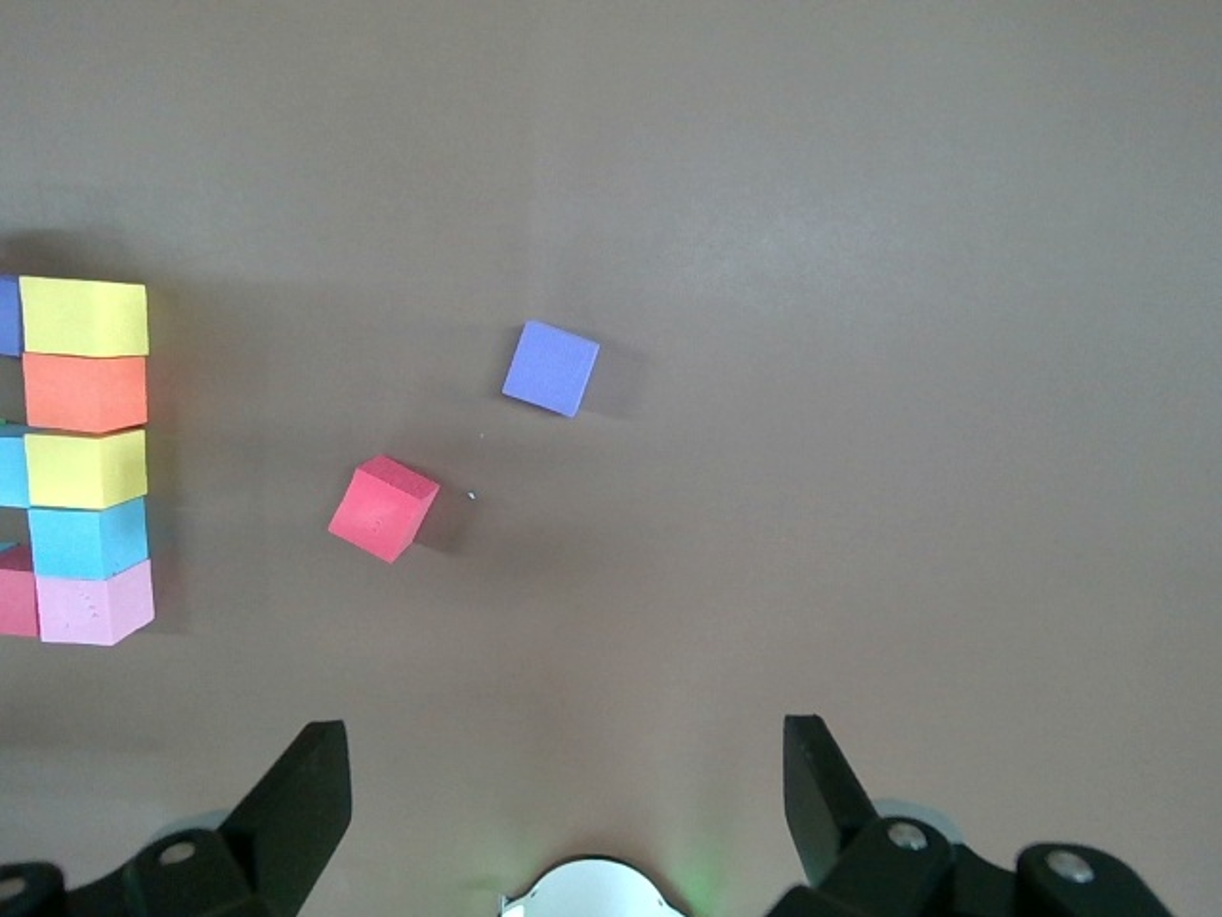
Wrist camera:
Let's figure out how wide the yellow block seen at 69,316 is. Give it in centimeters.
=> Approx. 5.7 cm
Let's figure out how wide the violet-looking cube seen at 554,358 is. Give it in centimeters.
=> Approx. 6.1 cm
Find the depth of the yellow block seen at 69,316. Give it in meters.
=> Approx. 0.580 m
